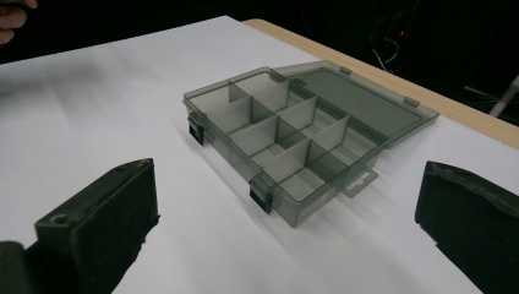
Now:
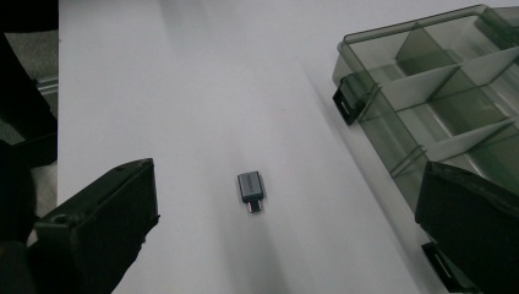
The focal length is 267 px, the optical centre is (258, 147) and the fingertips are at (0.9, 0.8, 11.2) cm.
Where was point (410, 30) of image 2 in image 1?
[227, 85]
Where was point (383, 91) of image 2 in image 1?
[217, 124]
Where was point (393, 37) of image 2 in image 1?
[217, 91]
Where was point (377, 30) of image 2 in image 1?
[204, 88]
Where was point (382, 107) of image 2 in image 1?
[217, 133]
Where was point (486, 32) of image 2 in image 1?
[277, 82]
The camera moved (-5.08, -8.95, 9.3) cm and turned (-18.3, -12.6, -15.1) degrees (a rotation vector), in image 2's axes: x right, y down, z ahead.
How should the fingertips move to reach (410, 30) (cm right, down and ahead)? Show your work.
Match in image 1: (227, 85)
Lens distortion: small
Corrected for the turn = (227, 85) rotated by (18.3, 12.6, 15.1) degrees = (318, -15)
Disparity in x = 318 - 410 = -92 px
Pixels from centre = 318 - 258 = 60 px
Depth = (focal length * move right - pixels from centre * move ahead) / disparity = (267 * (-5.08) - 60 * 9.3) / (-92) = (-1356.36 - 558) / (-92) = -1914.36 / (-92) = 20.8 cm
Right of the camera: about 12.0 cm
Down from the camera: about -9.3 cm
From the fingertips = (right, down, depth) - fingertips = (12.0, -9.3, 20.8) - (0.9, 0.8, 11.2) = (11.1, -10.1, 9.6) cm
Between the fingers? no
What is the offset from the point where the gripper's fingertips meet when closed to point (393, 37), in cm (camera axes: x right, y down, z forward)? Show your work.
Match in image 1: (217, 91)
Lens distortion: small
Corrected for the turn = (217, 91) rotated by (18.3, 12.6, 15.1) degrees = (305, -9)
Disparity in x = 305 - 393 = -88 px
Pixels from centre = 305 - 258 = 47 px
Depth = (focal length * move right - pixels from centre * move ahead) / disparity = (267 * (-5.08) - 47 * 9.3) / (-88) = (-1356.36 - 437.1) / (-88) = -1793.46 / (-88) = 20.4 cm
Right of the camera: about 10.4 cm
Down from the camera: about -8.6 cm
From the fingertips = (right, down, depth) - fingertips = (10.4, -8.6, 20.4) - (0.9, 0.8, 11.2) = (9.5, -9.4, 9.2) cm
Between the fingers? no
